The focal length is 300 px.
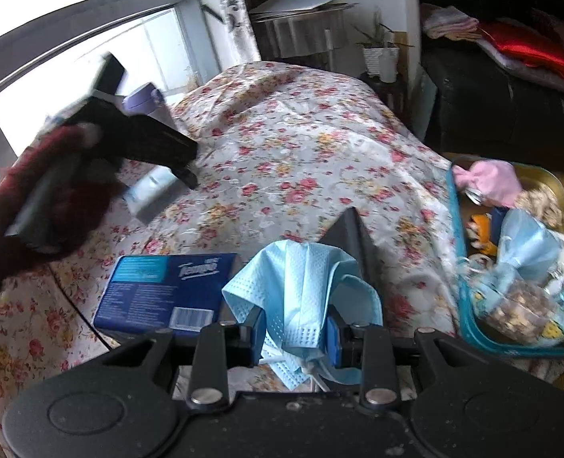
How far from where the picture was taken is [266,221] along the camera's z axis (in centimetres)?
37.0

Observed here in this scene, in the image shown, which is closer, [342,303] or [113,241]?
[342,303]

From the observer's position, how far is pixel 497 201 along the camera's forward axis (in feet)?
1.00

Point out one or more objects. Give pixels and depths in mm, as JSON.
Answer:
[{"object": "blue face mask", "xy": [294, 290], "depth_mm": 134}]

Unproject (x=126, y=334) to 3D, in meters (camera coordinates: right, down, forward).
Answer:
(-0.148, 0.098, 0.241)

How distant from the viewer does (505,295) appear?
19.3 centimetres

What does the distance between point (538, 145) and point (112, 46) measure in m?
3.34

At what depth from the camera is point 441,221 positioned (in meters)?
0.34

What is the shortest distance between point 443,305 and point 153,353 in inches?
10.41

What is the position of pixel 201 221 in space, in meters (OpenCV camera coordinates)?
(-0.111, -0.011, 0.399)

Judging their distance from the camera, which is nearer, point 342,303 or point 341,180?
point 342,303

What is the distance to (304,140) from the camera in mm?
480

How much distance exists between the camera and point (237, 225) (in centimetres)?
37.7

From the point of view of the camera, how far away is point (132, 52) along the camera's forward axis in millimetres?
2237

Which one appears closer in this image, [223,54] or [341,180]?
[341,180]

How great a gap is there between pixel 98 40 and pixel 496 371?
348.7cm

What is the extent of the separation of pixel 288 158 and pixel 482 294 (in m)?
0.34

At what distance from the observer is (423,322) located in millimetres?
243
